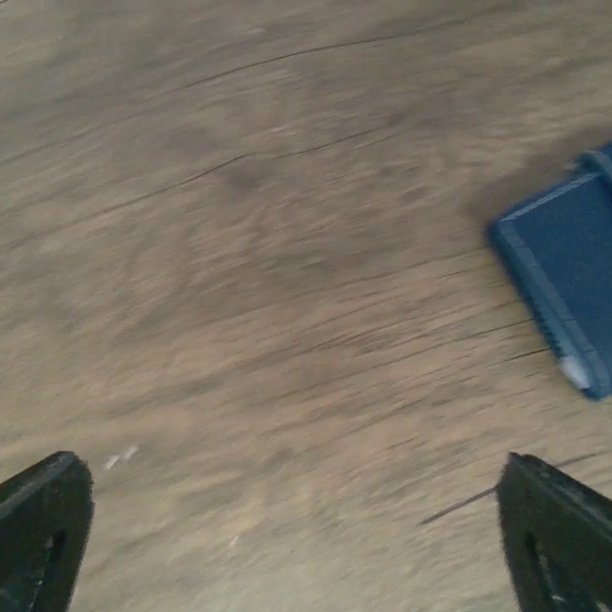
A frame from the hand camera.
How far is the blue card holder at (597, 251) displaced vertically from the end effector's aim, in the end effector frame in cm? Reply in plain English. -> Offset is 1.5 centimeters up.
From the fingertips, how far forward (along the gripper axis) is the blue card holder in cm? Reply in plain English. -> About 9.6 centimeters along the axis.
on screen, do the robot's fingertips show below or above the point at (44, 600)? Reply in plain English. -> The robot's fingertips appear above the point at (44, 600) in the photo.
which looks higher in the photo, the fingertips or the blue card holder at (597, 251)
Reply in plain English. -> The blue card holder at (597, 251) is higher in the photo.
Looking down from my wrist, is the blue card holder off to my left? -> Nope
